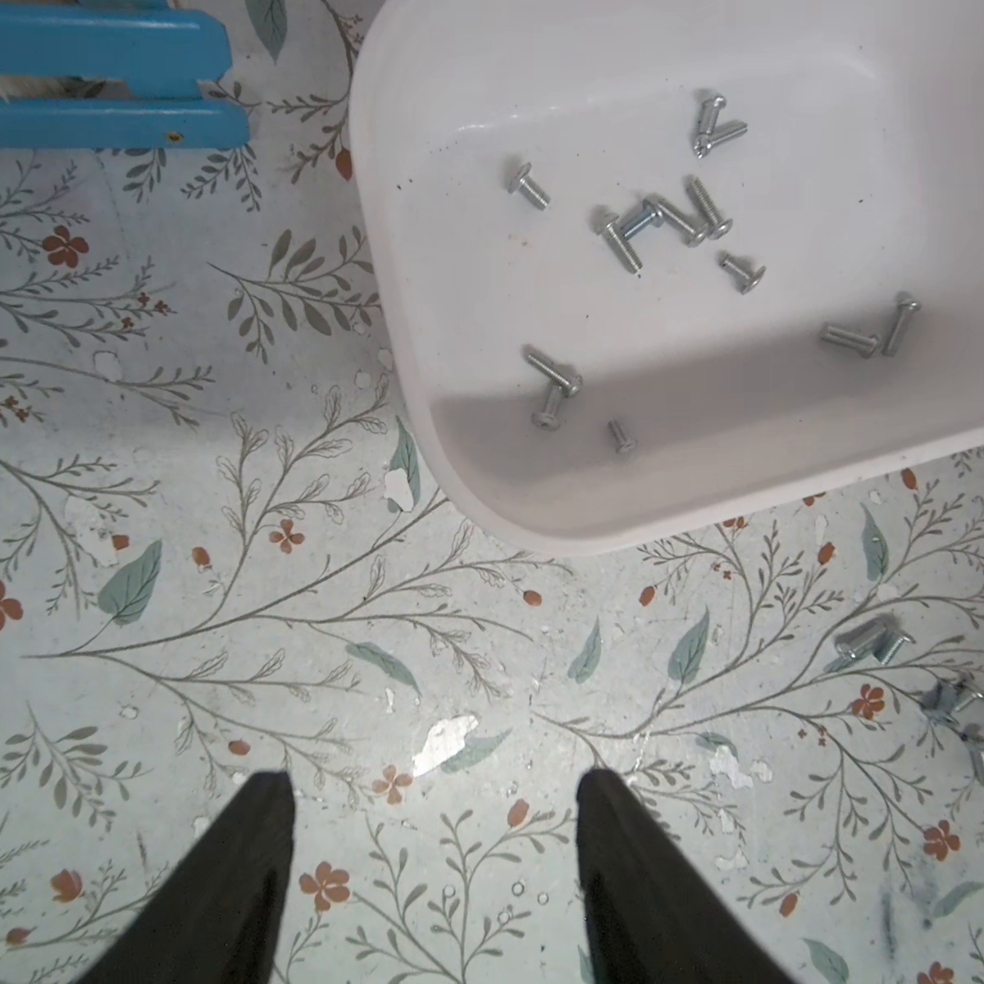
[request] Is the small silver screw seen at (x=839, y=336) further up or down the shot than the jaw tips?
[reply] Up.
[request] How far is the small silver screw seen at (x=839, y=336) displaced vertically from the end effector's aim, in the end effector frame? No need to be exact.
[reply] Up by 0.04 metres.
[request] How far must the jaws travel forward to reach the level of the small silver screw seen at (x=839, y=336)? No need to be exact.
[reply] About 0.17 metres.
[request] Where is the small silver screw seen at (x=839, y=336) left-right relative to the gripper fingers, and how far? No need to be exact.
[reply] Right by 0.16 metres.
